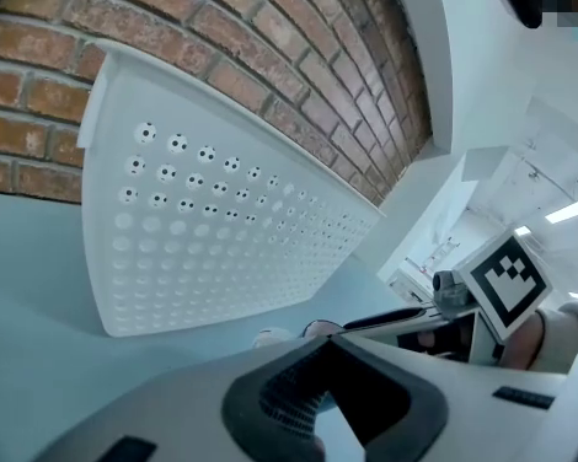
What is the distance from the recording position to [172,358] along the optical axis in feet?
0.493

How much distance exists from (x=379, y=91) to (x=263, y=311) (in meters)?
0.600

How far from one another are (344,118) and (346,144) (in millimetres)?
75

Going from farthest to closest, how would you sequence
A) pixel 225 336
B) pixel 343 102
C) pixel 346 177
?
1. pixel 346 177
2. pixel 343 102
3. pixel 225 336

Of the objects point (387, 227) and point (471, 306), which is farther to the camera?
point (387, 227)

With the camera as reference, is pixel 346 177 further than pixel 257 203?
Yes

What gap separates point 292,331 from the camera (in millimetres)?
258

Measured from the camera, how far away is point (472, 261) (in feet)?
0.310

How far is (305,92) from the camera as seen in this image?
0.337 metres

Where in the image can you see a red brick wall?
[180, 23]

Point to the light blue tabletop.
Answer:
(9, 304)

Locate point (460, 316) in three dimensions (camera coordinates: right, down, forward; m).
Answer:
(0.123, 0.062, 0.091)

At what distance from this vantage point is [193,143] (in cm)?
8.7

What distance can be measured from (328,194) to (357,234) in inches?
4.64

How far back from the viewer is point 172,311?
154mm

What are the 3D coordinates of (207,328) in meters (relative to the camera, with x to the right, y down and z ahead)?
(-0.099, 0.110, 0.197)

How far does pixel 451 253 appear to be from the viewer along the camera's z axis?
4.341m

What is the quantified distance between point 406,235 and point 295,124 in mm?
678

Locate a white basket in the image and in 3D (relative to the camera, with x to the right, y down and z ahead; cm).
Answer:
(219,231), at (-4.9, 0.0, 13.2)

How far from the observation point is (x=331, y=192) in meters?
0.164
